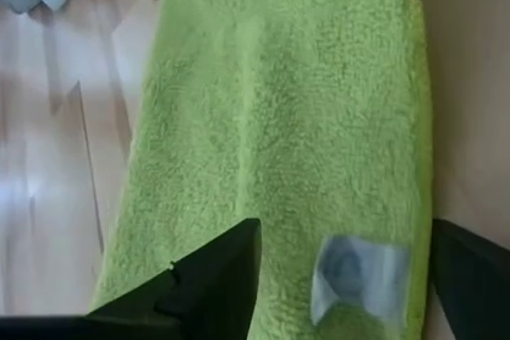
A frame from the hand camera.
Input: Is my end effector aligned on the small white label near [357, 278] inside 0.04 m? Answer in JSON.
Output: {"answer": true}
